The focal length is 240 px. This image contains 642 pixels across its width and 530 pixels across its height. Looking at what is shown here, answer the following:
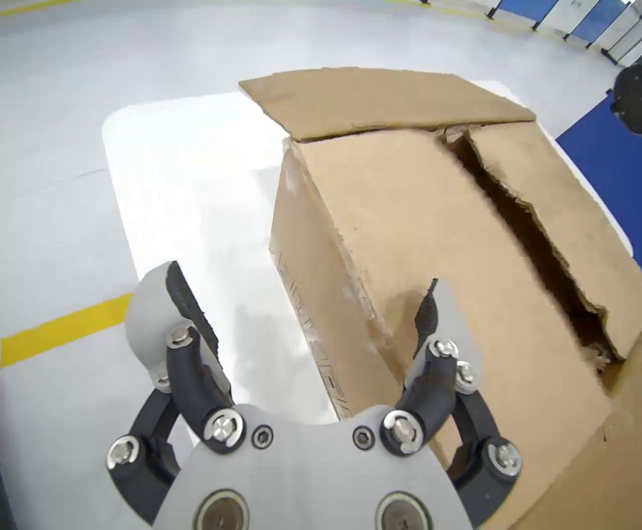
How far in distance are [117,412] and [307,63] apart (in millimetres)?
2112

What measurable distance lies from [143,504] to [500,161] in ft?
0.934

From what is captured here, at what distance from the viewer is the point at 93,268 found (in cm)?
85.7

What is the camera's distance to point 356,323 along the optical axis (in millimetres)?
142

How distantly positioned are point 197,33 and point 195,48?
0.618ft

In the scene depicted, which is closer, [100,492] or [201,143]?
[201,143]

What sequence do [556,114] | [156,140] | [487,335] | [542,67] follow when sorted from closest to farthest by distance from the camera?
1. [487,335]
2. [156,140]
3. [556,114]
4. [542,67]

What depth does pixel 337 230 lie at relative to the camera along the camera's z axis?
0.446 feet

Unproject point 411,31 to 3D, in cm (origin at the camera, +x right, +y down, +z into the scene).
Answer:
(93.4, -222.6, 208.1)

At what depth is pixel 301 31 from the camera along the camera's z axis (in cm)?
169.4

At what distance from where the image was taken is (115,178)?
278 millimetres

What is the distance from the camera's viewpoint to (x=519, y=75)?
229.5 centimetres

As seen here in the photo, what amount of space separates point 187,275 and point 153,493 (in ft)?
0.753

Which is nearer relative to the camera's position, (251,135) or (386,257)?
(386,257)

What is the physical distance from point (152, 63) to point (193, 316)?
1915mm

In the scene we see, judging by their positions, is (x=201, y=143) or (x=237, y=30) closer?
(x=201, y=143)

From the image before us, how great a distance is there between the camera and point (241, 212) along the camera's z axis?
302 mm

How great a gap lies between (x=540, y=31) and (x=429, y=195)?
6.050 meters

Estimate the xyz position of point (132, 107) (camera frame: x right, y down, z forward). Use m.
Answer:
(-0.254, -0.230, 0.320)

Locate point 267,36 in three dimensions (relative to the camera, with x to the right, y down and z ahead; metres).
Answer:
(-0.310, -1.635, 1.589)

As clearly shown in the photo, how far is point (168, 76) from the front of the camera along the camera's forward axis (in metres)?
1.273

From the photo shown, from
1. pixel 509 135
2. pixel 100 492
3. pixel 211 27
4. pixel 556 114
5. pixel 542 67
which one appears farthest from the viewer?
pixel 542 67

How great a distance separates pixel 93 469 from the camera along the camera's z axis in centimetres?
65.5
